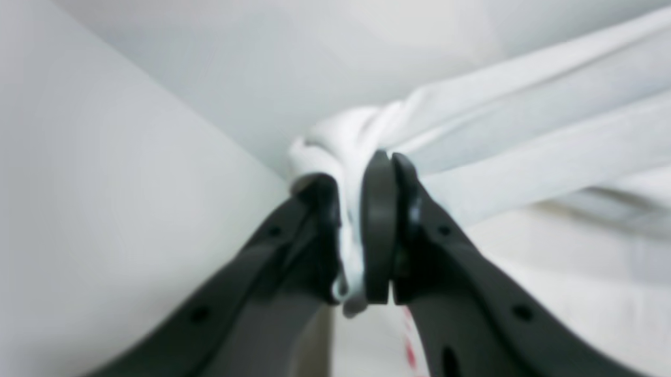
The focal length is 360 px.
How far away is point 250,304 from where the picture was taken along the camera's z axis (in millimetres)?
67

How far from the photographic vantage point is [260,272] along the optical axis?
0.073m

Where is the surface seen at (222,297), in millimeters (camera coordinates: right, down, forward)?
(-21, 20, 67)

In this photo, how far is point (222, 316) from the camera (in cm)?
6.2

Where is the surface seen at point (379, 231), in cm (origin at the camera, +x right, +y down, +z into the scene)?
(1.2, 1.2, 9.5)

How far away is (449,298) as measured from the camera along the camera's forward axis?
0.244 ft

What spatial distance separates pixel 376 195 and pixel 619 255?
44.2cm

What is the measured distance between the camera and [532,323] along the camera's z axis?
0.057 meters

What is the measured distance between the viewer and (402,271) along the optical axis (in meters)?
0.097

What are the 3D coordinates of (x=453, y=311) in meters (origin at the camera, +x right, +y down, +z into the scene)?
(0.025, 0.026, 0.073)

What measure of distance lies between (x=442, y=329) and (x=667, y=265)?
0.441 meters

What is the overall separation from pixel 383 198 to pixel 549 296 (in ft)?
1.399

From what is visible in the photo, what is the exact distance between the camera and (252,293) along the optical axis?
0.068 metres

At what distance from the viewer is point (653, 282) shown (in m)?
0.356

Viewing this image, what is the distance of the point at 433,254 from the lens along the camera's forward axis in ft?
0.266
